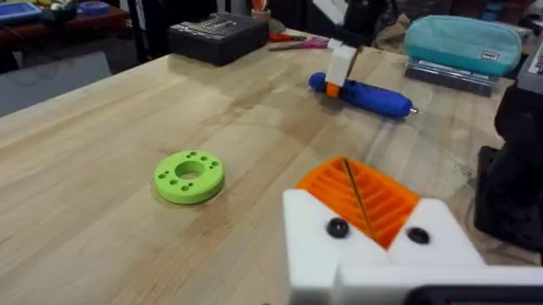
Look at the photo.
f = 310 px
Estimate how far from the lens the spot at x=122, y=271 is.
[A] 30.9 centimetres
[B] 195.6 centimetres
[C] 105.7 centimetres
[D] 57.1 centimetres
Answer: [A] 30.9 centimetres
Compute the depth of the spot at x=39, y=292 in camera coordinates.
[A] 28.7 centimetres
[B] 54.4 centimetres
[C] 194.9 centimetres
[D] 103.0 centimetres
Answer: [A] 28.7 centimetres
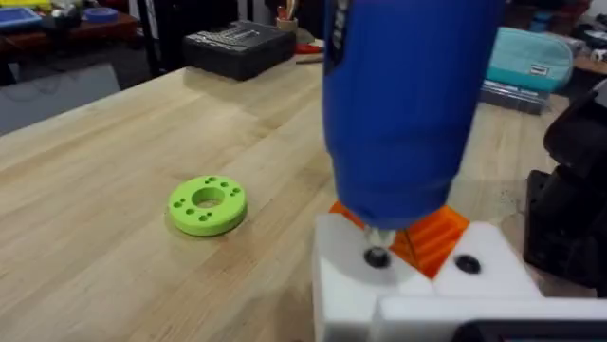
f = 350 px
Estimate how far from the lens the spot at x=71, y=308 is.
[A] 14.5 centimetres
[B] 30.7 centimetres
Answer: [B] 30.7 centimetres
Compute the depth of the spot at x=299, y=264 in camera coordinates.
[A] 36.1 centimetres
[B] 4.1 centimetres
[C] 8.5 centimetres
[D] 17.5 centimetres
Answer: [A] 36.1 centimetres
